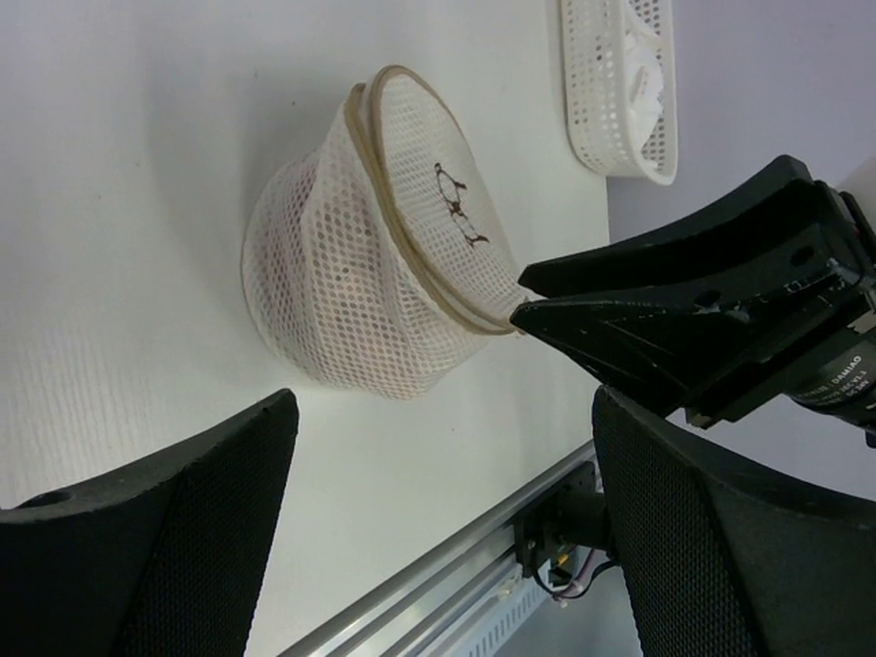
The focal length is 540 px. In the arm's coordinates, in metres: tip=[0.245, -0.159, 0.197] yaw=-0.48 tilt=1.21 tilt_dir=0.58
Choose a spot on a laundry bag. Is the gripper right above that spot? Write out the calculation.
Laundry bag: pixel (381, 273)
Going straight down, the gripper lands at: (137, 388)
Error right in the image: about 0.075 m
Error up in the image: about 0.058 m
Image right, in the arm's axes = (cos(yaw), sin(yaw)) = (cos(-0.48), sin(-0.48)) = (0.887, -0.462)
Image up, in the arm's axes = (-sin(yaw), cos(yaw)) = (0.462, 0.887)
Move = error right * image right + error up * image up = 0.075 * (0.887, -0.462) + 0.058 * (0.462, 0.887) = (0.093, 0.017) m
New position = tip + move = (0.245, -0.159) + (0.093, 0.017) = (0.338, -0.142) m
Length of the move = sqrt(0.093^2 + 0.017^2) = 0.095 m
Lined up (within 0.02 m)? 0.095 >= 0.02, so no
